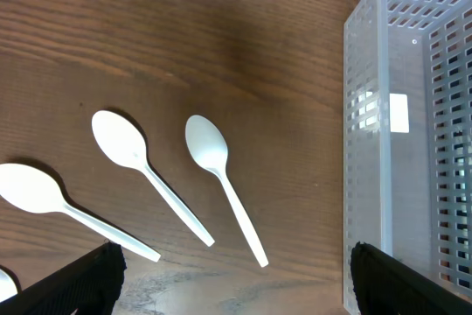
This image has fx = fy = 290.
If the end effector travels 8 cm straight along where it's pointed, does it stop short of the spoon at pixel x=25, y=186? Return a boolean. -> true
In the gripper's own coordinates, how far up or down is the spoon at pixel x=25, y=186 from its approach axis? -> down by 6.7 cm
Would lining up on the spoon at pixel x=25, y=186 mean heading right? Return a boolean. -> false
